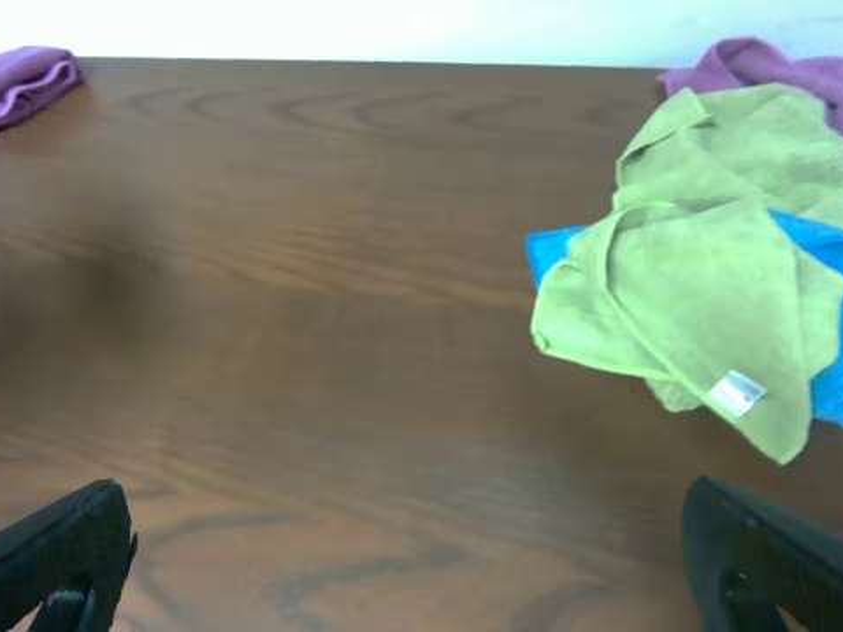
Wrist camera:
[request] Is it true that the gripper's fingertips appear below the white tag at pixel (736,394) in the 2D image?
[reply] Yes.
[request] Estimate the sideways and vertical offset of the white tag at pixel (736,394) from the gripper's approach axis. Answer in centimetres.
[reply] It's 19.9 centimetres to the right and 11.0 centimetres down.
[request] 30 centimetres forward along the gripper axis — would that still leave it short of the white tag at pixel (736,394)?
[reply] no
